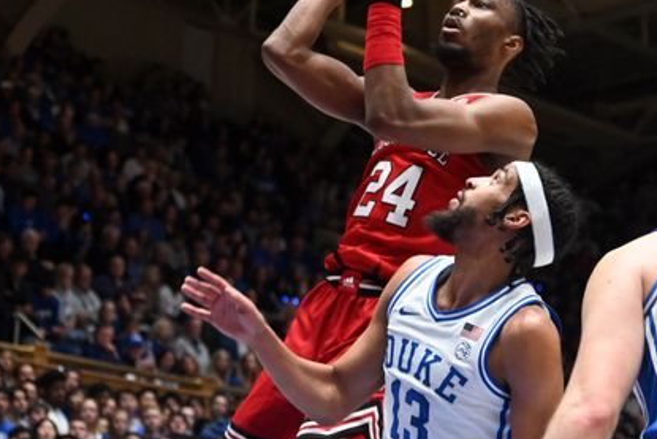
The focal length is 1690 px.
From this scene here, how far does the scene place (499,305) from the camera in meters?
4.09

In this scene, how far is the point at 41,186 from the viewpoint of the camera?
699 inches

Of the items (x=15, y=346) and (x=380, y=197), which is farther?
(x=15, y=346)

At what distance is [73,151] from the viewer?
1885 cm

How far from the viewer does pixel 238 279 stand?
1914cm

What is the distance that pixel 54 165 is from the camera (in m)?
18.3

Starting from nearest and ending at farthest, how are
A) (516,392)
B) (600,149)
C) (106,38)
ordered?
1. (516,392)
2. (106,38)
3. (600,149)

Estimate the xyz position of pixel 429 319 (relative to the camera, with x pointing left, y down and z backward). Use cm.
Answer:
(-25, 25, -417)

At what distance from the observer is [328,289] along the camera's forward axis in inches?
203

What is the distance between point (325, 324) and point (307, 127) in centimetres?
2074

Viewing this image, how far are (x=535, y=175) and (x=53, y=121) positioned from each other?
51.6 feet

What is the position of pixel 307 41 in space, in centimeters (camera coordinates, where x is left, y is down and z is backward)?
(6, -53, -510)

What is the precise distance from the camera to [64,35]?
860 inches

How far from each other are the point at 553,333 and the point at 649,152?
84.0ft

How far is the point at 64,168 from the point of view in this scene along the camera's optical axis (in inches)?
732

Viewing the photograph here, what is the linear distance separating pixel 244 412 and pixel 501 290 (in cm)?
123

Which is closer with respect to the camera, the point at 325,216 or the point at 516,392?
the point at 516,392

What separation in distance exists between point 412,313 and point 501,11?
53.5 inches

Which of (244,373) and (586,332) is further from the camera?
(244,373)

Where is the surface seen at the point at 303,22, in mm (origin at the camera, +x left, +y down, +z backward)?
(75, -587, -5087)

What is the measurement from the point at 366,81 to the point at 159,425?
9.33m

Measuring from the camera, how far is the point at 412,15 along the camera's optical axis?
77.0 ft

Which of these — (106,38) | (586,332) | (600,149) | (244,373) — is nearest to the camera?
(586,332)
